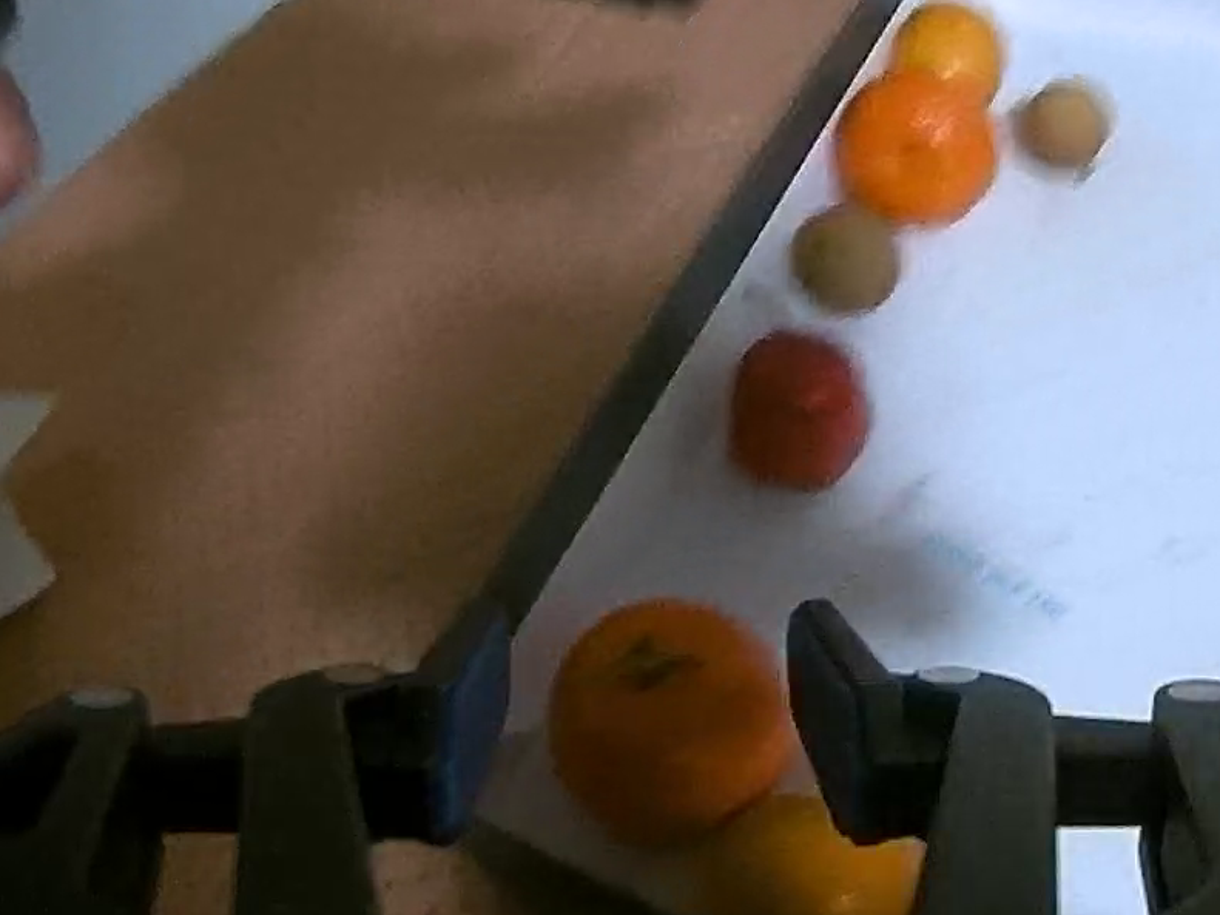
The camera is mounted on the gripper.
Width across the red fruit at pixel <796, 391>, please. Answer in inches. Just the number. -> 1.1
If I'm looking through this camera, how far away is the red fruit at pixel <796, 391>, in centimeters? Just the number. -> 22.2
